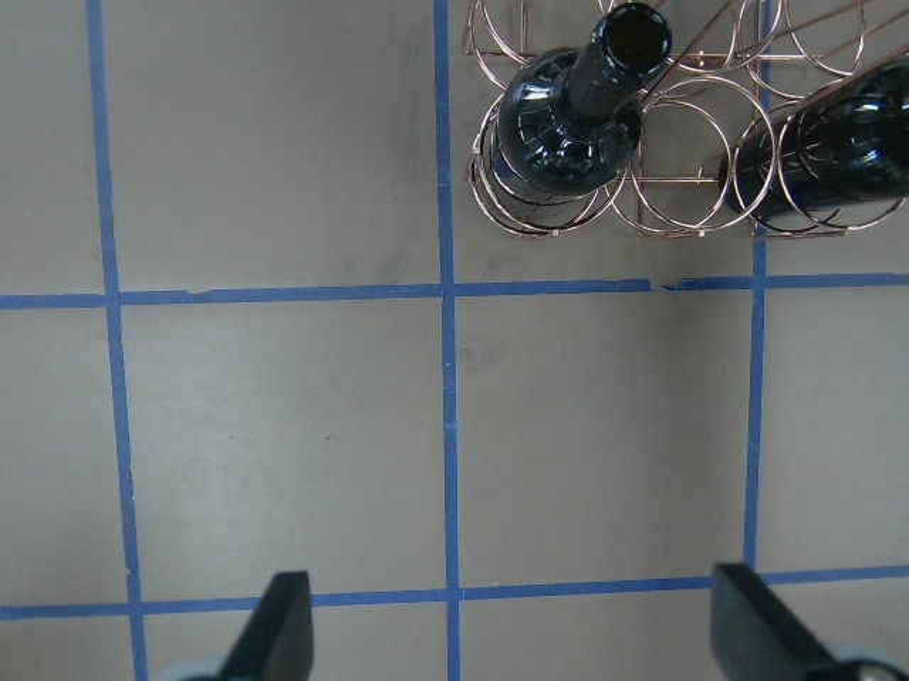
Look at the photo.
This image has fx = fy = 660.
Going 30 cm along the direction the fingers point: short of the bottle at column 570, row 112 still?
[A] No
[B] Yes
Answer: [A]
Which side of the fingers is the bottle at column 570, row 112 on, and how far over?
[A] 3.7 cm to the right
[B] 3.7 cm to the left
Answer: [A]
